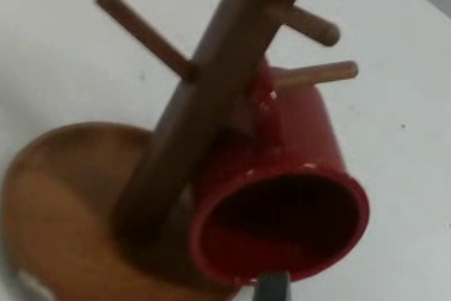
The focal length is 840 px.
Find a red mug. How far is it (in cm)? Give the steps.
Pixel: (278, 202)
Opposite edges: (233, 281), (329, 121)
Size in pixels = √((329 − 233)² + (281 − 121)²) = 187 px
Real size ≈ 10.4 cm
Distance = focal length × real size / size in pixels = 840 × 10.4 / 187 = 46.7 cm
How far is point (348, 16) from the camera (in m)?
0.78
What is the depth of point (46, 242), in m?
0.46
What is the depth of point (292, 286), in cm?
53.7
